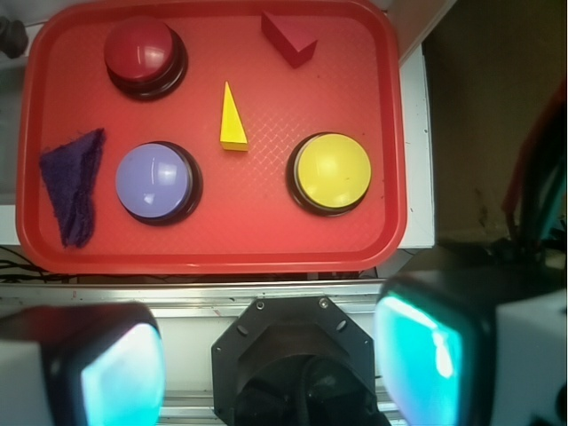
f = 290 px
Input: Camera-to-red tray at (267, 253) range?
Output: 30.4 cm
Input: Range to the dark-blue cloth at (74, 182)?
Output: 29.4 cm
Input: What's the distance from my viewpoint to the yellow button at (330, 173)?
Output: 28.1 cm
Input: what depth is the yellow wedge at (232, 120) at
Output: 28.5 cm
